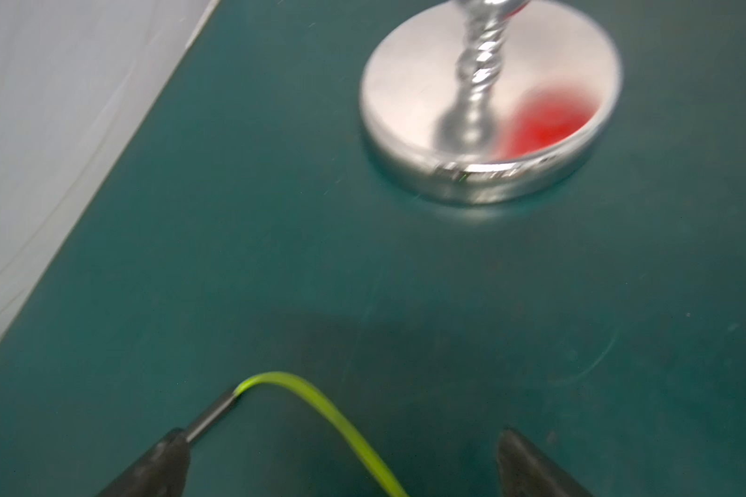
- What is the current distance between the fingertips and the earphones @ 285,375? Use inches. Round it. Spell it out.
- Three inches
